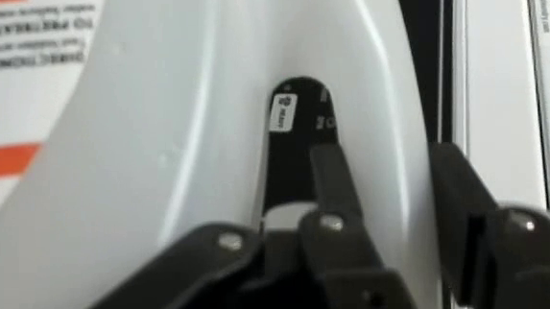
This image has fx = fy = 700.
Between the spot at pixel x=31, y=74 and the spot at pixel x=155, y=271, the lens is nearest to the spot at pixel x=155, y=271.
Of the spot at pixel x=508, y=220 and the spot at pixel x=373, y=58, the one with the larger depth is the spot at pixel x=373, y=58.
The camera is separated from the spot at pixel x=539, y=10 by 35.6 centimetres.
The z-distance from the camera to the spot at pixel x=82, y=205 is 15.0 centimetres.
